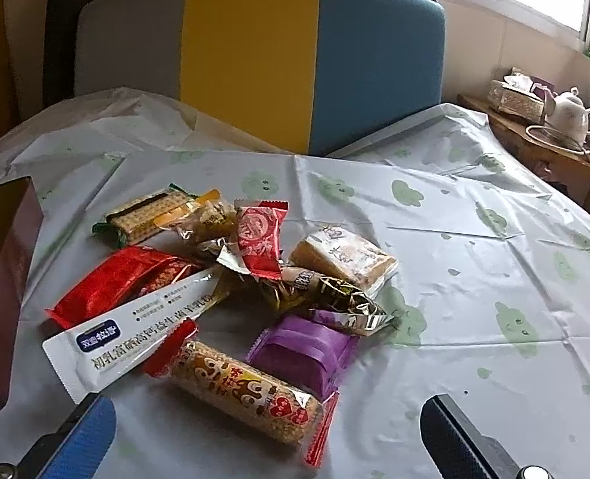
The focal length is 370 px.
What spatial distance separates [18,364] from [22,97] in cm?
155.8

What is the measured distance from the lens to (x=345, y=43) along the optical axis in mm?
906

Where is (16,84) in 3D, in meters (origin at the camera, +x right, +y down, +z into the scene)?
(-1.167, -0.727, 1.140)

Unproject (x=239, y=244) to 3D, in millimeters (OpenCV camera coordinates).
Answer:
(-42, 3, 277)

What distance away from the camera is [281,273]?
10.48 inches

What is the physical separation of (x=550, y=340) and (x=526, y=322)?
0.031 m

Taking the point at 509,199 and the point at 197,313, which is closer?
the point at 197,313

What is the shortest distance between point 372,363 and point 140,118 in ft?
2.440

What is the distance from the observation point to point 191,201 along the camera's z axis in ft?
1.215

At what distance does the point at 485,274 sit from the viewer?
1.147 ft

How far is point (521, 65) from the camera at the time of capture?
3.775 ft

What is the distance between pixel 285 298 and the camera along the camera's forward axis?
10.24 inches

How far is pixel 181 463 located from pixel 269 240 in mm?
173

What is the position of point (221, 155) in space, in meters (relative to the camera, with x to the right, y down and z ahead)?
(-0.103, -0.122, 0.511)

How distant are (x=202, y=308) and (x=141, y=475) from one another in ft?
0.398

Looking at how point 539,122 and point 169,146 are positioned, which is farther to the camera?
point 539,122

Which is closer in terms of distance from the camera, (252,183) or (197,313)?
(197,313)

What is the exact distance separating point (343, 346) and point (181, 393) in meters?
0.109

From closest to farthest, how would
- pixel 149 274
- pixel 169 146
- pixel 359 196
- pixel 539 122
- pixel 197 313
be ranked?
pixel 197 313 → pixel 149 274 → pixel 359 196 → pixel 169 146 → pixel 539 122

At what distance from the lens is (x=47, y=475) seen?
0.053 meters

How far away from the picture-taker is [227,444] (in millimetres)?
181

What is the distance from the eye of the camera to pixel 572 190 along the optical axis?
83.7 centimetres

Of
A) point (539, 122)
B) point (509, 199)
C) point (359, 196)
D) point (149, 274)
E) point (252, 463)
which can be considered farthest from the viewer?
point (539, 122)
